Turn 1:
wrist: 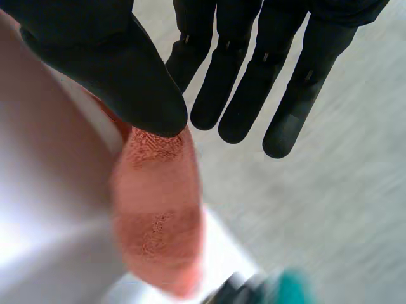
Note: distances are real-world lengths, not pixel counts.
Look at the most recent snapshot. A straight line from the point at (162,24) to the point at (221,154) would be 36 cm long.
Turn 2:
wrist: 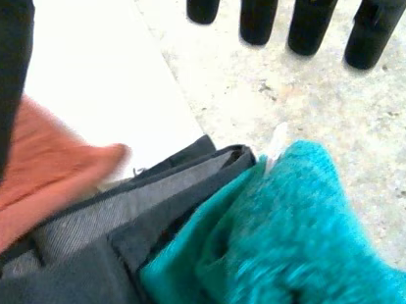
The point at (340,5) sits 48 cm from the camera.
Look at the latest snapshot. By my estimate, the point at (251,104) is 54 cm from the camera.
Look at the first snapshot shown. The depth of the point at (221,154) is 60 cm.
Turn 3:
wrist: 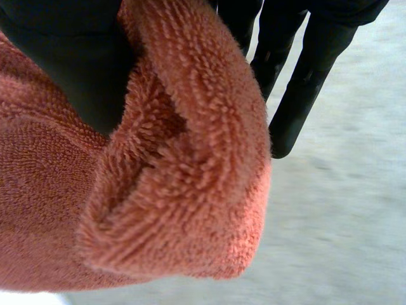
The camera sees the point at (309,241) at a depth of 49 cm.
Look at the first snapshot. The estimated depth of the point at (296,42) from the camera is 54 cm.
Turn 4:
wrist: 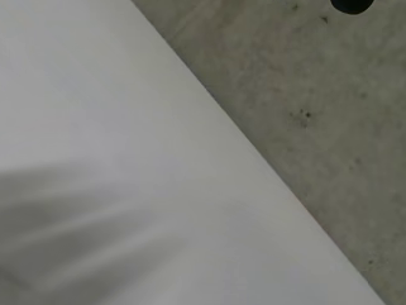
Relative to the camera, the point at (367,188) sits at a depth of 64 cm.
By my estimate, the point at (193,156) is 47 cm from the camera.
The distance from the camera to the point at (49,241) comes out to 24 cm.
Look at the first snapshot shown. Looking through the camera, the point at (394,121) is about 50 cm away.
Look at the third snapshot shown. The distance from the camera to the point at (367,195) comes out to 51 cm.
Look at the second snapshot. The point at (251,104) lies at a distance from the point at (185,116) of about 9 cm.
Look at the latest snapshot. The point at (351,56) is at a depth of 63 cm.
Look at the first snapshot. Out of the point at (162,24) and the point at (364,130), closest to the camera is the point at (364,130).
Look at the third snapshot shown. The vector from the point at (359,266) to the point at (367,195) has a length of 14 cm.
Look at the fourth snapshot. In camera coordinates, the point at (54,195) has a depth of 27 cm.
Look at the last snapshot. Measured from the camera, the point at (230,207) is 45 cm away.
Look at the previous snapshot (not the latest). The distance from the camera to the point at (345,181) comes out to 53 cm.
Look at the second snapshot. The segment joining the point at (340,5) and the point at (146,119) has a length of 28 cm.
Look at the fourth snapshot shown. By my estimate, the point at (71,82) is 38 cm from the camera.
